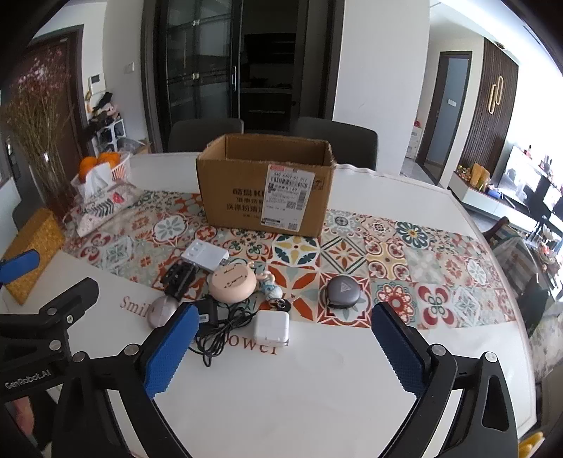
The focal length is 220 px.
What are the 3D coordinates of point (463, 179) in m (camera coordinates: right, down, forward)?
(2.092, -0.732, 1.806)

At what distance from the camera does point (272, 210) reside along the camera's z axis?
385mm

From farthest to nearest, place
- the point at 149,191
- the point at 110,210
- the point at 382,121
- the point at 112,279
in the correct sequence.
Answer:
the point at 382,121
the point at 149,191
the point at 110,210
the point at 112,279

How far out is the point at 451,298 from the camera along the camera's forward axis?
1.067 feet

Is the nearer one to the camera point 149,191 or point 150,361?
point 150,361

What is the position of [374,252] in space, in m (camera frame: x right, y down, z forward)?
(0.180, 0.020, 0.409)

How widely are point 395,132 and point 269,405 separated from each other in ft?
5.524

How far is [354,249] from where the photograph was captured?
41.1 centimetres

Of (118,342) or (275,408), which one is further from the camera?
(118,342)

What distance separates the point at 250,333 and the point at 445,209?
691 mm

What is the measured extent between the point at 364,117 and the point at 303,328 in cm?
148.5

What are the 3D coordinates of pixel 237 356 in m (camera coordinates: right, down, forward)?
(-0.062, 0.151, 0.256)

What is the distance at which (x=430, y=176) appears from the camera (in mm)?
2727

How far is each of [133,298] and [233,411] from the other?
0.807ft

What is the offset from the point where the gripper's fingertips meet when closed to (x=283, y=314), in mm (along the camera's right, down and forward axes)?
(-2, 59, 148)

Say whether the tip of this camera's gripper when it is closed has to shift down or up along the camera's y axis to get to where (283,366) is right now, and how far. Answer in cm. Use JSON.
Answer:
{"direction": "down", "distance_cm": 12.5}

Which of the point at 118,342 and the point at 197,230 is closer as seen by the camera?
the point at 118,342

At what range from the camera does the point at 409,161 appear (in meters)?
3.093

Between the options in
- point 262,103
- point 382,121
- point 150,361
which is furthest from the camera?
point 262,103

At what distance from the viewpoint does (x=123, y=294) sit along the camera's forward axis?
300mm

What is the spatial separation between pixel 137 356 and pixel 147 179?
0.719 m

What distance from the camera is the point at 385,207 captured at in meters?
0.535

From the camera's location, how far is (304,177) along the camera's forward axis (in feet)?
1.090

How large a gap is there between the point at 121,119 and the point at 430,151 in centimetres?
437.2

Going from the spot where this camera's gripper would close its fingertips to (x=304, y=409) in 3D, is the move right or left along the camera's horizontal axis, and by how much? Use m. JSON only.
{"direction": "right", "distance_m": 0.023}

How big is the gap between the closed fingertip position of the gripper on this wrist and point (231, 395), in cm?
18.9

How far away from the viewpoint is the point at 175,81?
1277 millimetres
